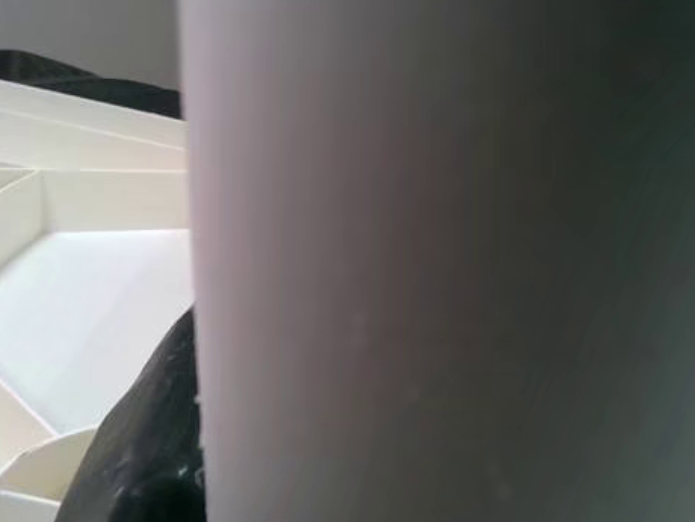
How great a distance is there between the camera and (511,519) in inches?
3.08

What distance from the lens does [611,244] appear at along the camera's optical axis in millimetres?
66

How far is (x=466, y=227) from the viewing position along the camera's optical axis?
0.066 metres

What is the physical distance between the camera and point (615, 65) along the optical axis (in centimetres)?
6.1

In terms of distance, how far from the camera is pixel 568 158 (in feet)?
0.207

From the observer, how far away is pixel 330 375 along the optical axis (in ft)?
0.241

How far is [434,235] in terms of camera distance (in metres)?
0.067

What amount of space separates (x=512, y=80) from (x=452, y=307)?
0.081 ft

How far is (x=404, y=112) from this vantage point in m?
0.064

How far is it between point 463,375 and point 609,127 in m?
0.031

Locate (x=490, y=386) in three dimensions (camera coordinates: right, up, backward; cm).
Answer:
(1.6, -1.4, -7.2)

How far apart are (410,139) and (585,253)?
0.073 ft

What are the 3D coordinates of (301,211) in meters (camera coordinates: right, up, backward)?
(-0.005, 0.006, -0.070)

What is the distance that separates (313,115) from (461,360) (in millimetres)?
32

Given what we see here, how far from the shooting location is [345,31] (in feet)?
0.209

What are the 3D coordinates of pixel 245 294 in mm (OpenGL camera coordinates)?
(-13, -4, -77)

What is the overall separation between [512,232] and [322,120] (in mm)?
24

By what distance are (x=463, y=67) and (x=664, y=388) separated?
43 millimetres
